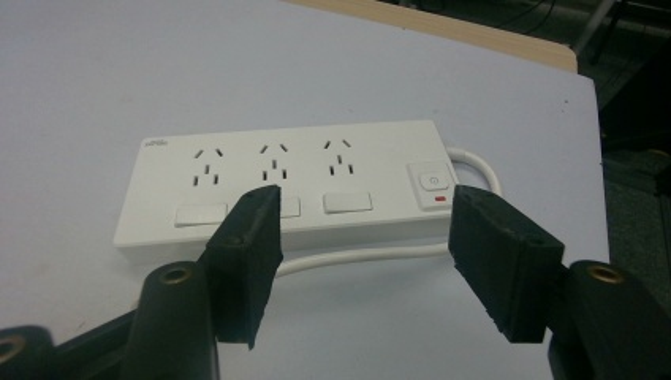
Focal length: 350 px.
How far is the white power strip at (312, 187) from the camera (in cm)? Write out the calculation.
Actual span: about 21.1 cm
Edges: (126, 201), (455, 177)
Span in the image = sqrt((455 - 126)^2 + (201 - 177)^2) = 330 px
Depth = focal length * actual span / span in the image = 350 * 21.1 / 330 = 22.4 cm
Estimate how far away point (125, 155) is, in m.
0.263
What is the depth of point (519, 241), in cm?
7.0
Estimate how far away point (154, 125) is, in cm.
28.4
